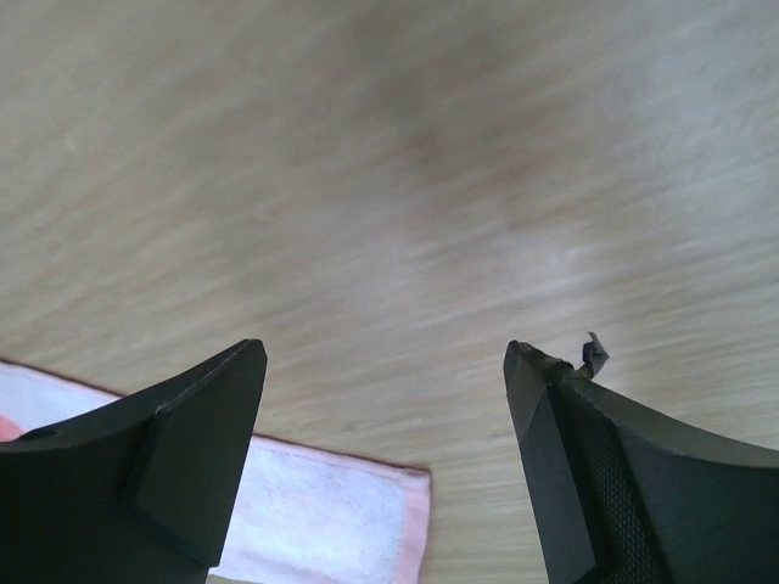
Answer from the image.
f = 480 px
What is the depth gap between the gripper fingertips and the towel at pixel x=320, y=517, along the approach direction only? Report lengths in cm. Number only.
0.7

Operator question: is the towel on the right of the gripper? (Y/N)
N

